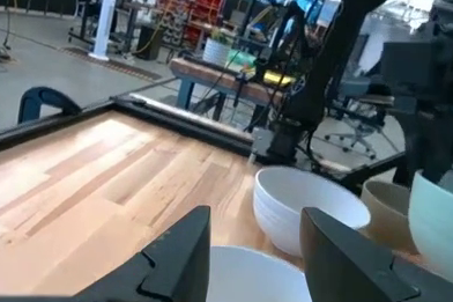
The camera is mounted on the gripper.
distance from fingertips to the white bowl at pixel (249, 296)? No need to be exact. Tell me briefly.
Straight-line range from the fingertips to the white bowl at pixel (249, 296): 22 centimetres.

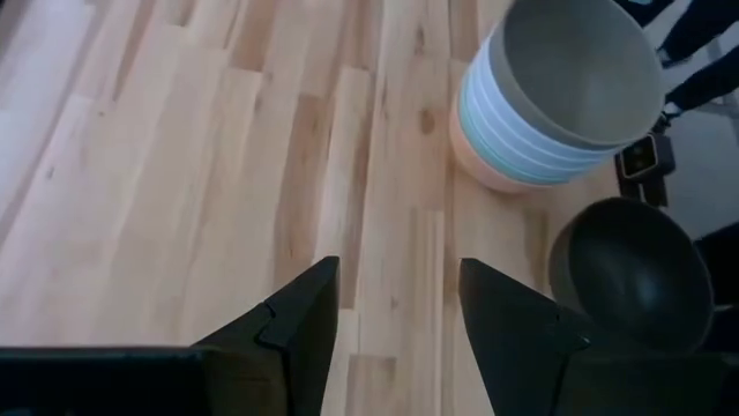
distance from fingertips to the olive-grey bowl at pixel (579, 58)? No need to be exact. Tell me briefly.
Straight-line range from the fingertips to the olive-grey bowl at pixel (579, 58): 33 centimetres.

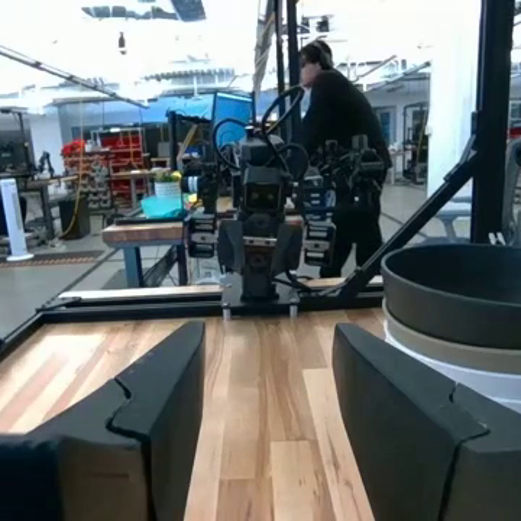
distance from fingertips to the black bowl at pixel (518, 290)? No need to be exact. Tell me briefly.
Straight-line range from the fingertips to the black bowl at pixel (518, 290): 31 centimetres.

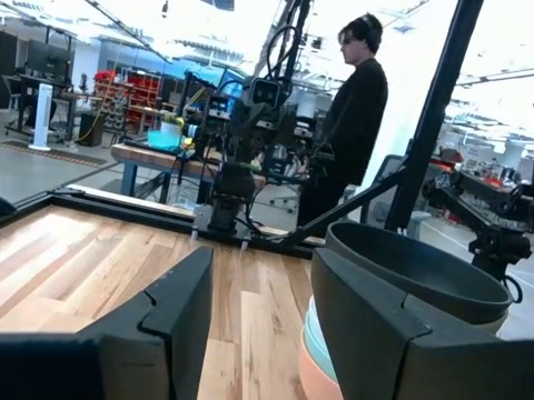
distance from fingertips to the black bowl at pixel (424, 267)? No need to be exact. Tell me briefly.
Straight-line range from the fingertips to the black bowl at pixel (424, 267): 31 centimetres.

